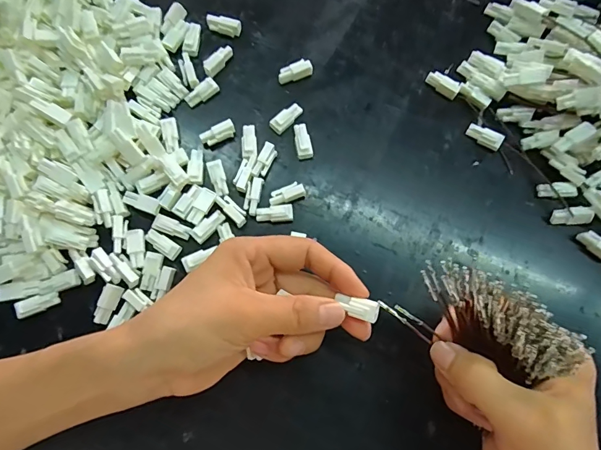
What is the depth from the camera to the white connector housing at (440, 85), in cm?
30.5
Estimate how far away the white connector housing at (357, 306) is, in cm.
22.5
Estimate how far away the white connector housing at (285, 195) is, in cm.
28.2
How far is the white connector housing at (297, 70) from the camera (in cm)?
30.3
